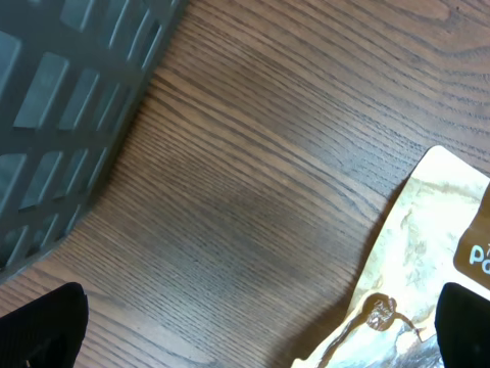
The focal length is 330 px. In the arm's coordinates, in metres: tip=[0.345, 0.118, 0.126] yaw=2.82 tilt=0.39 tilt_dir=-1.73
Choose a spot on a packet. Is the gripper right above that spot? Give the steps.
Packet: at (464, 235)
Going straight down, the gripper lands at: (268, 221)
Error right in the picture: about 0.119 m
Error up in the picture: about -0.003 m
Picture right, in the arm's axes = (cos(yaw), sin(yaw)) = (cos(2.82), sin(2.82)) = (-0.949, 0.316)
Picture up, in the arm's axes = (-sin(yaw), cos(yaw)) = (-0.316, -0.949)
Move = error right * picture right + error up * picture up = 0.119 * (-0.949, 0.316) + (-0.003) * (-0.316, -0.949) = (-0.112, 0.040) m
Goal = tip + move = (0.345, 0.118) + (-0.112, 0.040) = (0.233, 0.158) m
Distance to move = sqrt((-0.112)^2 + 0.040^2) = 0.119 m
Lined up (within 0.02 m)? 0.119 >= 0.02, so no
